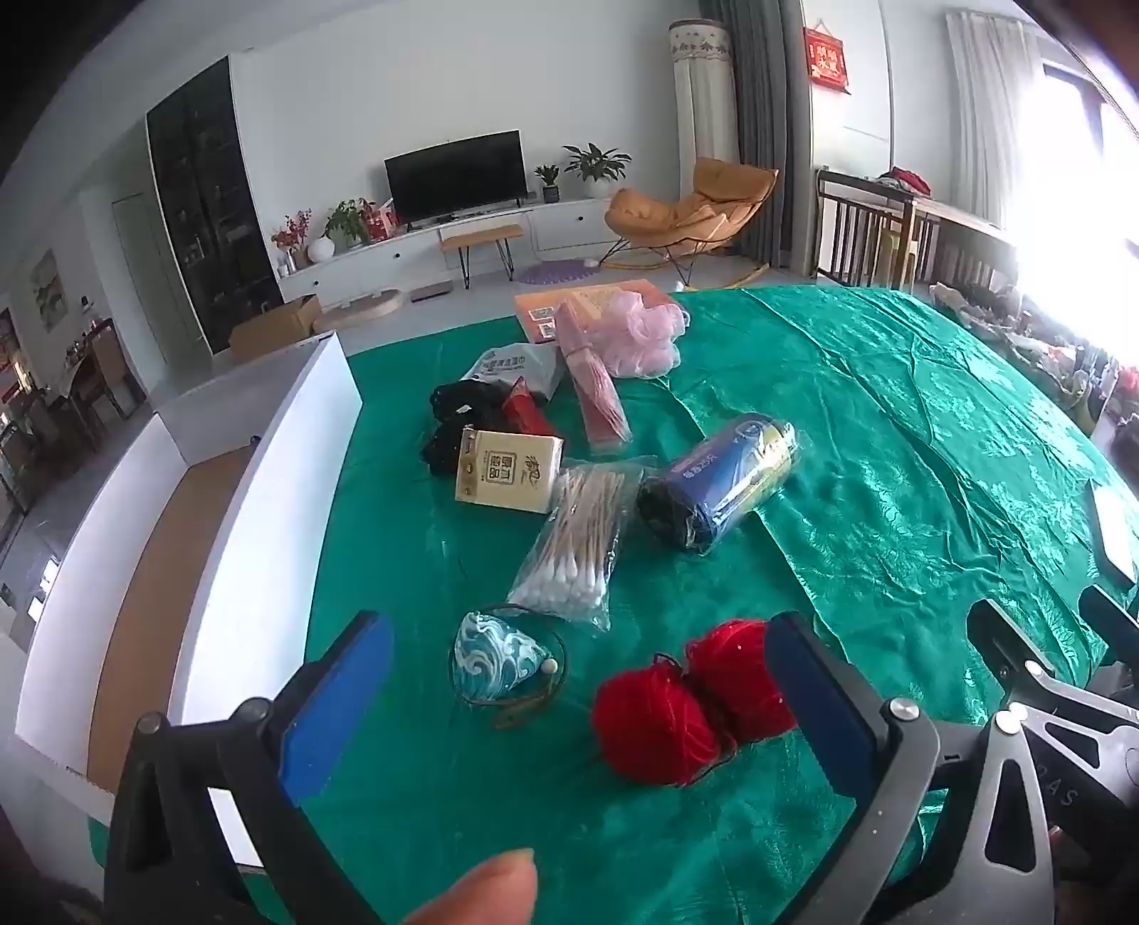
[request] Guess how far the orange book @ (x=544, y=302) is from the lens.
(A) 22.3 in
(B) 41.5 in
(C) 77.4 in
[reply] A
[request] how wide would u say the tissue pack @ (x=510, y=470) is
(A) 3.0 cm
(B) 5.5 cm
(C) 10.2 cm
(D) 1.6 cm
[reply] B
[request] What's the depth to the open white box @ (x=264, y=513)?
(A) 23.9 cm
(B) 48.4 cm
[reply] A
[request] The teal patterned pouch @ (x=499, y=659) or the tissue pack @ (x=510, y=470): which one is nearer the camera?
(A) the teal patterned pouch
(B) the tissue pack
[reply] A
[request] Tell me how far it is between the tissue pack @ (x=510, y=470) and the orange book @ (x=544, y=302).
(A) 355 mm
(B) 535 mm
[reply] A
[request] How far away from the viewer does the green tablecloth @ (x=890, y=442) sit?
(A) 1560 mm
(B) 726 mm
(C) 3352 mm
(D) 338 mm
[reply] D
